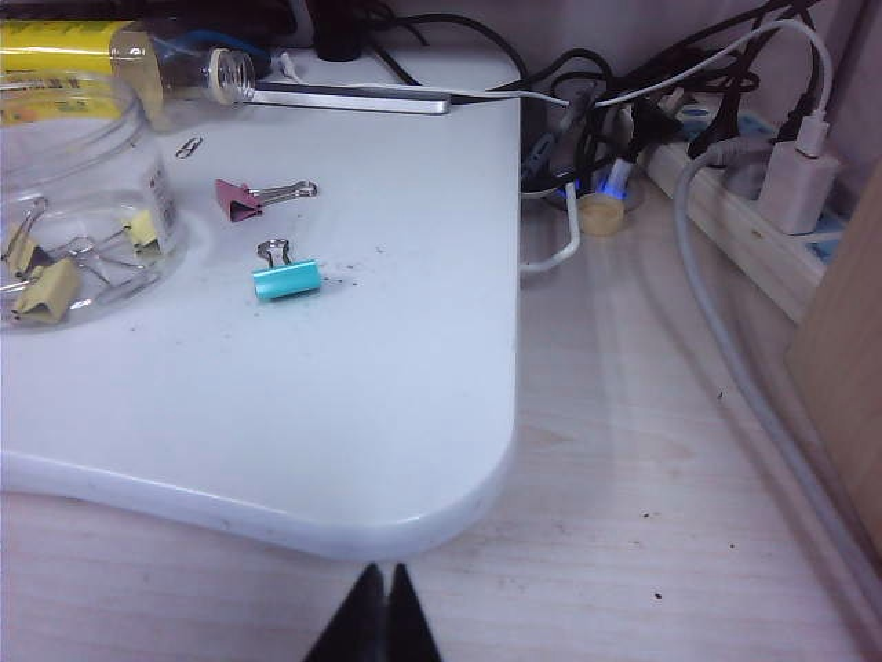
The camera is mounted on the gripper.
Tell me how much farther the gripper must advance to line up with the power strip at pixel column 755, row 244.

276mm along the approach axis.

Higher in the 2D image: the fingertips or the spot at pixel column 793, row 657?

The fingertips are higher in the 2D image.

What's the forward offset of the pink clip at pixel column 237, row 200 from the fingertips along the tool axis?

Approx. 233mm.

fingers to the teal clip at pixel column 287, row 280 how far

I estimate 178mm.

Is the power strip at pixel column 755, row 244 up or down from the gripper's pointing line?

You'd move down.

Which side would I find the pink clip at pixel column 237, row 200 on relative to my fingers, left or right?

Left!

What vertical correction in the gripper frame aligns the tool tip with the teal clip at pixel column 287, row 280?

The gripper should go 35mm down.

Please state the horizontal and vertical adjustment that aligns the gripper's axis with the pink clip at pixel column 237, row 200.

Move the gripper 100mm left and 26mm down.

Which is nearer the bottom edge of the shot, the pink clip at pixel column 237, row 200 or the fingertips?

The fingertips are closer to the bottom edge than the pink clip at pixel column 237, row 200.

